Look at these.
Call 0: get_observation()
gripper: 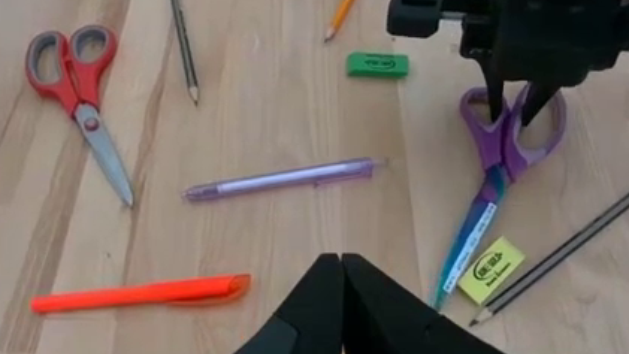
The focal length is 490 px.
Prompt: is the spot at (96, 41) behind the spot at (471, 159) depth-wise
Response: yes

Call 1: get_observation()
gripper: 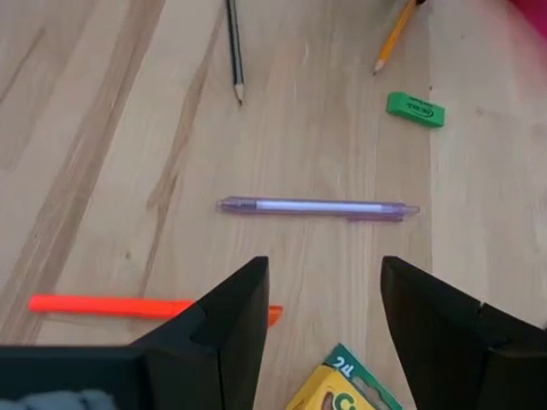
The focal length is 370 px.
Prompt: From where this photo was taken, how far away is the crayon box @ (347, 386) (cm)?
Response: ~19.2 cm

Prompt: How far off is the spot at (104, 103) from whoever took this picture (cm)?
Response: ~25.6 cm

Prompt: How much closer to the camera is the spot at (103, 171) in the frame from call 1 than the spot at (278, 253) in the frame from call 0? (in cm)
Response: 7.3 cm

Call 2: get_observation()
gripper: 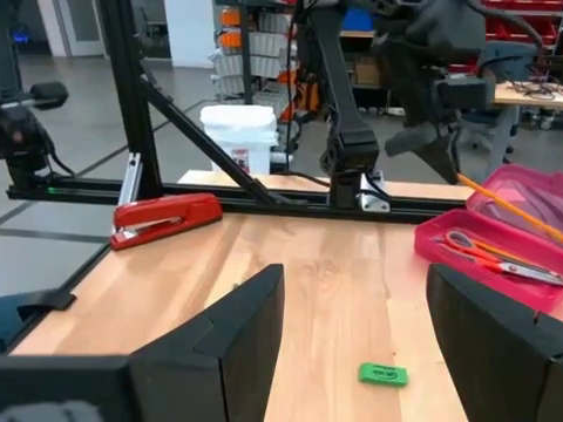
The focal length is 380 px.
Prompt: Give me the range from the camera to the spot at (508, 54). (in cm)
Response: ~297.2 cm

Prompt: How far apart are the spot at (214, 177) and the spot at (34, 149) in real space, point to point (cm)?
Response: ~32.4 cm

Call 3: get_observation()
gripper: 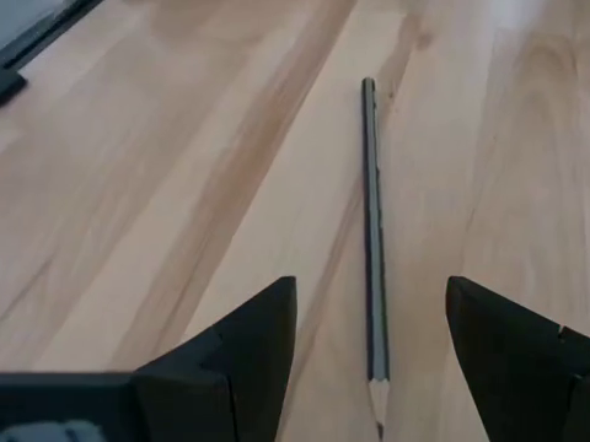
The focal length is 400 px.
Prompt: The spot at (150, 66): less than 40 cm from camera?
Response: yes

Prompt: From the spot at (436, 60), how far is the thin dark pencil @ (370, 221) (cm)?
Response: ~12.5 cm

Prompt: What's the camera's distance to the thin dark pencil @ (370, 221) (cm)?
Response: ~16.4 cm

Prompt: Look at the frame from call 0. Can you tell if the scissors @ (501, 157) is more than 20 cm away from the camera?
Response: yes

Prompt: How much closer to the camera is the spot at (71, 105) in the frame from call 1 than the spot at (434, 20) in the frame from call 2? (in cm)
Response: 13.5 cm

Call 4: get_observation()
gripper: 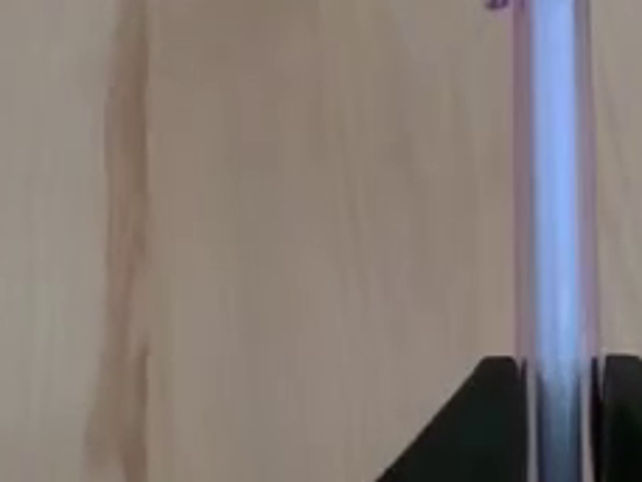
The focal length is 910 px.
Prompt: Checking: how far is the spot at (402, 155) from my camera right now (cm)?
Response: ~23.9 cm

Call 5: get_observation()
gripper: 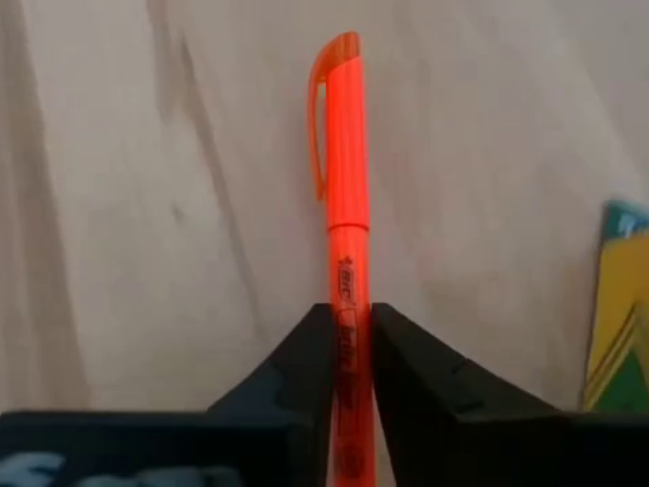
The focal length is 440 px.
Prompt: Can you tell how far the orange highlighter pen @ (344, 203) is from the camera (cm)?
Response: ~10.9 cm

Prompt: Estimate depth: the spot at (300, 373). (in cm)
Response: ~6.9 cm

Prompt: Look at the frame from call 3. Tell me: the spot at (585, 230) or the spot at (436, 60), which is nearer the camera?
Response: the spot at (585, 230)

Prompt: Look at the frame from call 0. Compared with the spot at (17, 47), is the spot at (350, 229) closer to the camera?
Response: yes

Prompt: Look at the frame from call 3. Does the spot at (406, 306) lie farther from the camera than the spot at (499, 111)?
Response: no

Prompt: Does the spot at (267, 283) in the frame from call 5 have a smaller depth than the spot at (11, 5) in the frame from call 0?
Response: yes

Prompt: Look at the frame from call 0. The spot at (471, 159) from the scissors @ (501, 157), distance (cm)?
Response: ~2.0 cm

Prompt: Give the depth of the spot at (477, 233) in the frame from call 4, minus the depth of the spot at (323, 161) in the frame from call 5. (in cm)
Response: 9.6 cm

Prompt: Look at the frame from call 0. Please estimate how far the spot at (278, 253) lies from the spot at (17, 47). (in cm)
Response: ~30.2 cm

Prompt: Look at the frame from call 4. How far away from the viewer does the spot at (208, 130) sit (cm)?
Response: ~24.4 cm

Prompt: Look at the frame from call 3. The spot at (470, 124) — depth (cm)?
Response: ~19.3 cm

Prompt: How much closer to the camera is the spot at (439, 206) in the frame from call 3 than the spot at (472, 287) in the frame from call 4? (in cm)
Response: 5.9 cm

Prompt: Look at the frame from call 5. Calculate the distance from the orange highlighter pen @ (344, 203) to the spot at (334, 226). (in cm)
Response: ~0.6 cm

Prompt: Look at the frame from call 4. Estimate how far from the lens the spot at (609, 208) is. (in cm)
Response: ~23.1 cm

